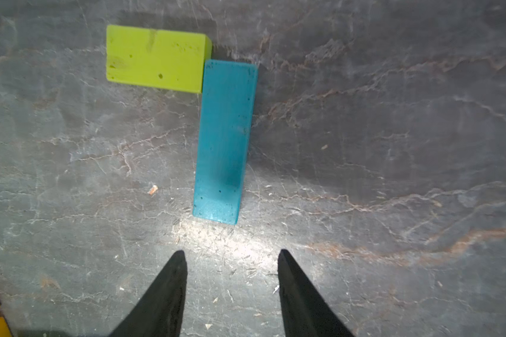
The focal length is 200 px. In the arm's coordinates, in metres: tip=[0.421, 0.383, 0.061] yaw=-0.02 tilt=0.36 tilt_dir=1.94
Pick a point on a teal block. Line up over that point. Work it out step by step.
Teal block: at (224, 140)
Going straight down, the gripper lands at: (243, 221)
Offset right in the picture: about -0.010 m
Offset up in the picture: about 0.054 m
Picture right, in the arm's axes = (cos(yaw), sin(yaw)) = (cos(-0.02), sin(-0.02)) = (1.000, -0.020)
Picture up, in the arm's axes = (-sin(yaw), cos(yaw)) = (0.020, 1.000)
Move = offset right * picture right + offset up * picture up = -0.010 * (1.000, -0.020) + 0.054 * (0.020, 1.000) = (-0.009, 0.054) m
New position = tip + move = (0.421, 0.383) + (-0.009, 0.054) = (0.412, 0.437) m
Distance to move = sqrt((-0.009)^2 + 0.054^2) = 0.055 m
Lined up before the move (within 0.02 m)? 0.055 >= 0.02, so no
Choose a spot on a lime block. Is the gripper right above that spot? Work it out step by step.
Lime block: at (155, 58)
Going straight down, the gripper lands at: (243, 221)
Offset right in the picture: about -0.050 m
Offset up in the picture: about 0.098 m
Picture right, in the arm's axes = (cos(yaw), sin(yaw)) = (cos(-0.02), sin(-0.02)) = (1.000, -0.020)
Picture up, in the arm's axes = (-sin(yaw), cos(yaw)) = (0.020, 1.000)
Move = offset right * picture right + offset up * picture up = -0.050 * (1.000, -0.020) + 0.098 * (0.020, 1.000) = (-0.048, 0.099) m
New position = tip + move = (0.421, 0.383) + (-0.048, 0.099) = (0.373, 0.482) m
Distance to move = sqrt((-0.048)^2 + 0.099^2) = 0.110 m
Lined up (within 0.02 m)? 0.110 >= 0.02, so no
